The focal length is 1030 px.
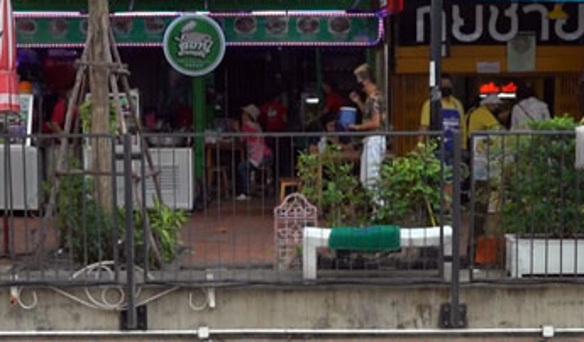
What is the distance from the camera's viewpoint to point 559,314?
7.33 meters

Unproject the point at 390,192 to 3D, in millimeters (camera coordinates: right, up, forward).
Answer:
(746, -161, 7826)

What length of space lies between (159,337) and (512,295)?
2539mm

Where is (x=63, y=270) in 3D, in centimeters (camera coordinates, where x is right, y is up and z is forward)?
(-171, -74, 782)

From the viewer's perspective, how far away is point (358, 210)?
800cm

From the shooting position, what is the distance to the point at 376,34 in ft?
39.3

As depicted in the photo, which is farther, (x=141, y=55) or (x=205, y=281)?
(x=141, y=55)

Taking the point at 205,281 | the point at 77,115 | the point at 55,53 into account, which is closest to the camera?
the point at 205,281

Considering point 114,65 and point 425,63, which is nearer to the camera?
point 114,65

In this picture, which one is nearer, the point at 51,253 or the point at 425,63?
the point at 51,253

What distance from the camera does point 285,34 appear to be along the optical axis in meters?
12.1

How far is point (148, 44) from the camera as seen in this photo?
12093 millimetres

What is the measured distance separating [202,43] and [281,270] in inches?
164

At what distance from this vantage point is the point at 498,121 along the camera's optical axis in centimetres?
1232

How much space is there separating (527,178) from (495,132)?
0.45 m

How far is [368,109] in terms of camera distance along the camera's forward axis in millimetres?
11160

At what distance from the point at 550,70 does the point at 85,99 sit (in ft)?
21.7

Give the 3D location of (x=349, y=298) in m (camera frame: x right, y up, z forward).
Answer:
(0.41, -0.91, 7.36)

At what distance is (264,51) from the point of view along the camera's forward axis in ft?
44.0

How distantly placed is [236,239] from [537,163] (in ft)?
8.63

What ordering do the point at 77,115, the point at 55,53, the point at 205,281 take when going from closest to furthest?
the point at 205,281, the point at 77,115, the point at 55,53

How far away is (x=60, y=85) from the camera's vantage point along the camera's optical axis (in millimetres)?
13158

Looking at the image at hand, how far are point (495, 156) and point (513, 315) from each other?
1.22 metres
